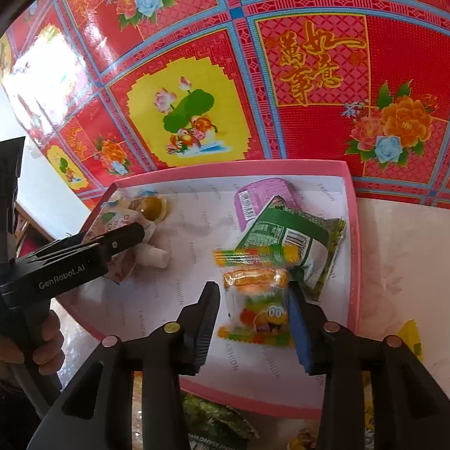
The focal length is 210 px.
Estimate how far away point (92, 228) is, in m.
0.164
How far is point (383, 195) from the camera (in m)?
0.164
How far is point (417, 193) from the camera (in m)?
0.147
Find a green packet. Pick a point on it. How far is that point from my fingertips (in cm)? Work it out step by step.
Where the fingertips would meet: at (255, 290), depth ≈ 12.9 cm
Green packet: at (282, 225), depth ≈ 12.1 cm
Ahead = object depth - fingertip depth = 12.1 - 12.9 = -0.8 cm
Right of the fingertips ≈ 1.6 cm
Down from the fingertips ≈ -4.0 cm
Total distance = sqrt(ahead^2 + right^2 + down^2) = sqrt((-0.8)^2 + 1.6^2 + (-4.0)^2) = 4.4 cm
